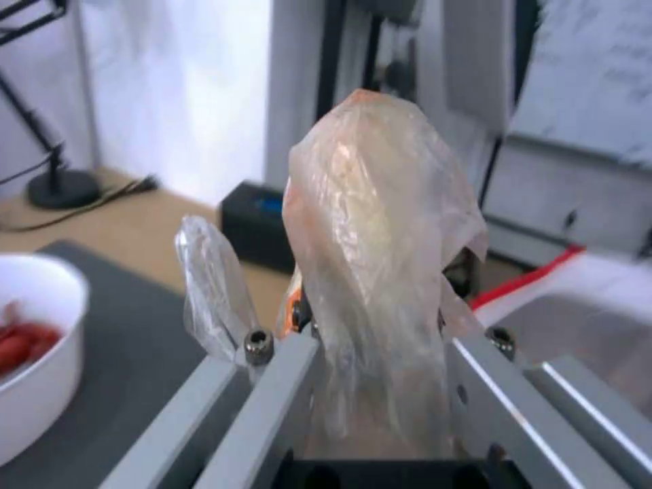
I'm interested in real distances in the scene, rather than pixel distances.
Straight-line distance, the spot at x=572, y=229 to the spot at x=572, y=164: 41 cm.
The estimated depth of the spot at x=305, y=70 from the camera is 86 cm.
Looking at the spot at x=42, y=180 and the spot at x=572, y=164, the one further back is the spot at x=572, y=164.
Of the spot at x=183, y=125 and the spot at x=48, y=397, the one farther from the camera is the spot at x=183, y=125.
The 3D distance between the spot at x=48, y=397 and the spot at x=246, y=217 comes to 38 cm.
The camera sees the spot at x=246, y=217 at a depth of 67 cm.
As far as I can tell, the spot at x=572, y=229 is 264 cm from the camera.
